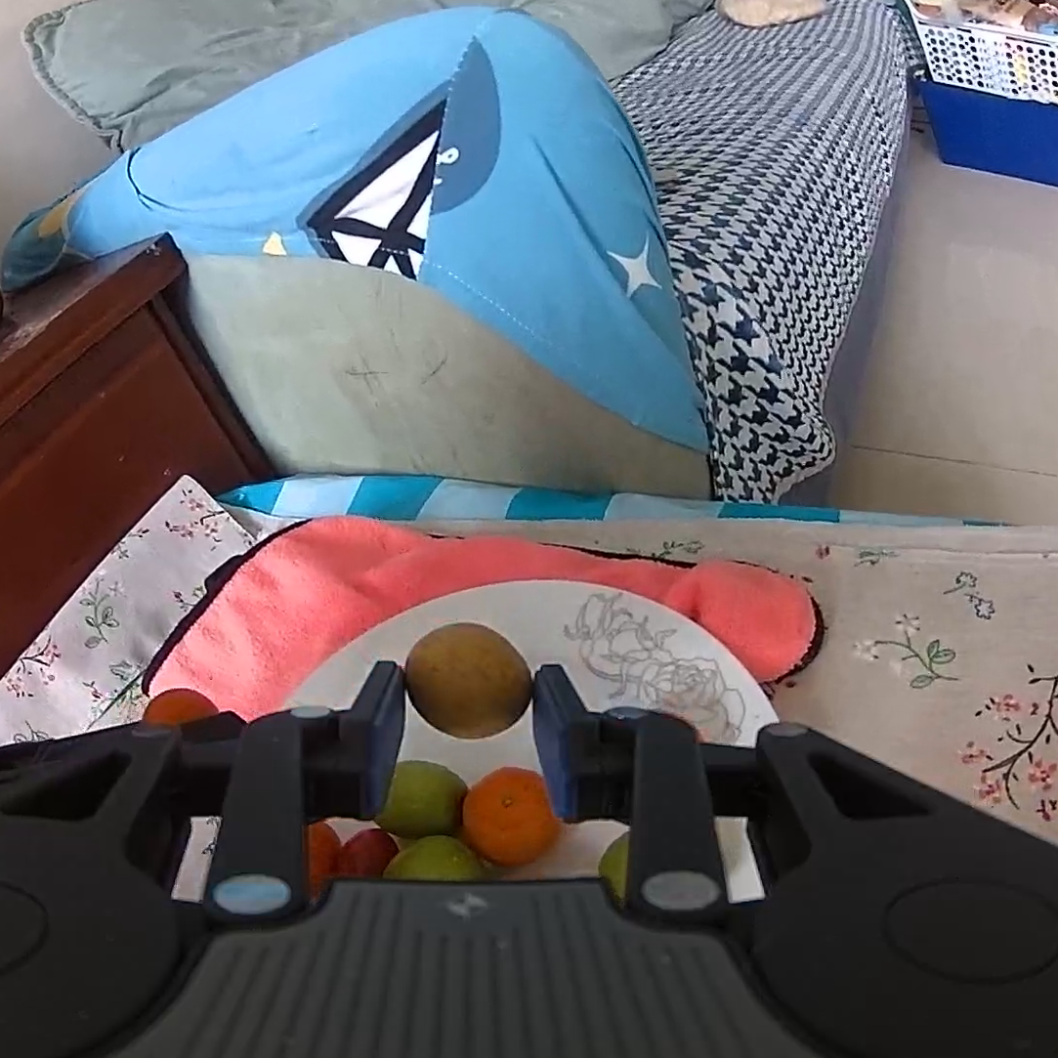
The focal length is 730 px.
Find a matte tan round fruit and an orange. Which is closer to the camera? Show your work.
Matte tan round fruit: pixel (466, 679), depth ≈ 13.6 cm
Orange: pixel (510, 825), depth ≈ 20.2 cm
Compare the depths: 13.6 < 20.2
Closer: matte tan round fruit
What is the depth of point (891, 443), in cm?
73.5
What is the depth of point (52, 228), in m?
0.50
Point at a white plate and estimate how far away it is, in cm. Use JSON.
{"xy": [629, 653], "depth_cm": 24.6}
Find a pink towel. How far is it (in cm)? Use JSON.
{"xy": [319, 582], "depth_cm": 32.5}
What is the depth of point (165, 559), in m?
0.42
